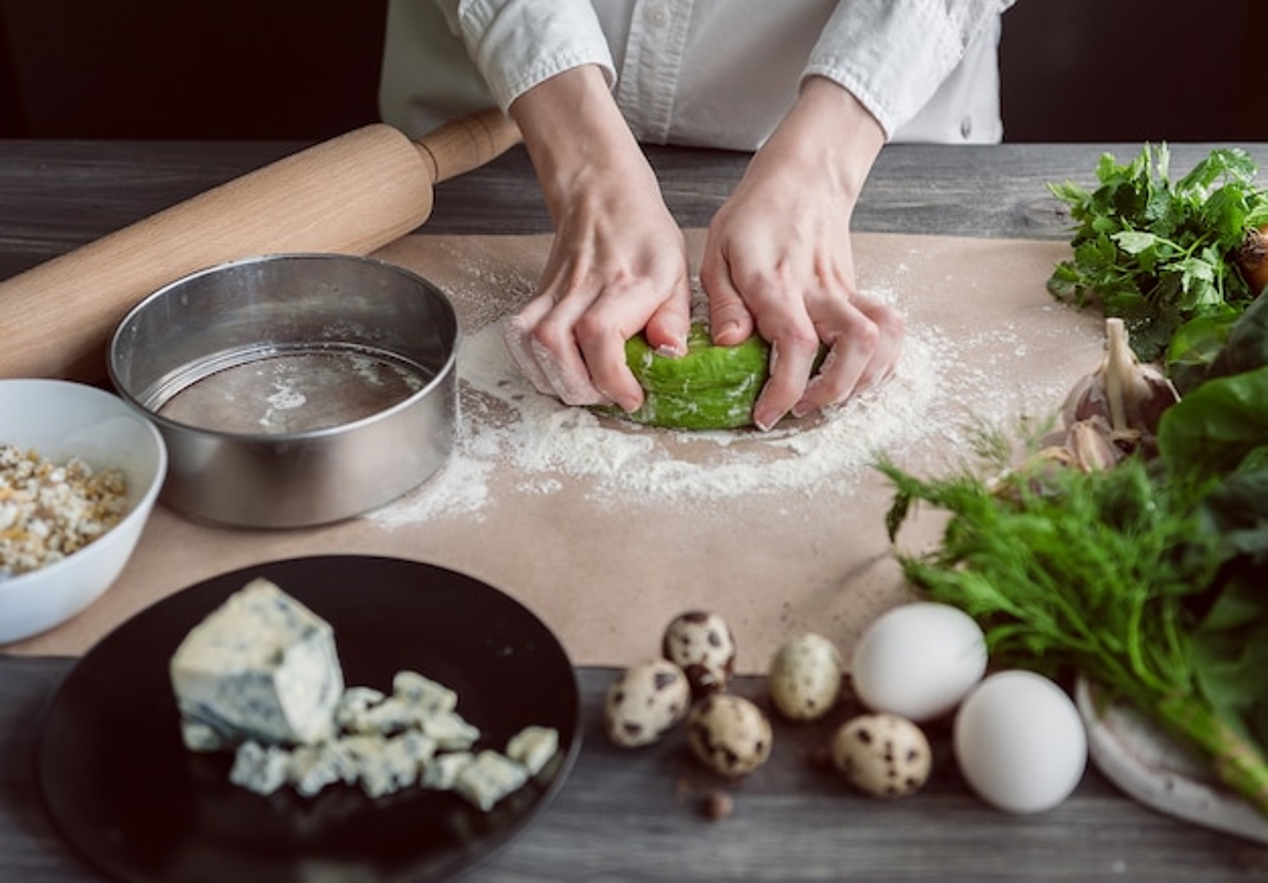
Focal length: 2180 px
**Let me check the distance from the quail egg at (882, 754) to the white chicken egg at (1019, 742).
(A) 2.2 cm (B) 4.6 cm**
(B)

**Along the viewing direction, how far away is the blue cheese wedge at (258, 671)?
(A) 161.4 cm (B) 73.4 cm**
(B)

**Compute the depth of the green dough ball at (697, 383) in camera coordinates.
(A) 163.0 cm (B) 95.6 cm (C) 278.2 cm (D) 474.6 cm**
(B)

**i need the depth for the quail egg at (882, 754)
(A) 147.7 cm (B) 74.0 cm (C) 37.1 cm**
(B)

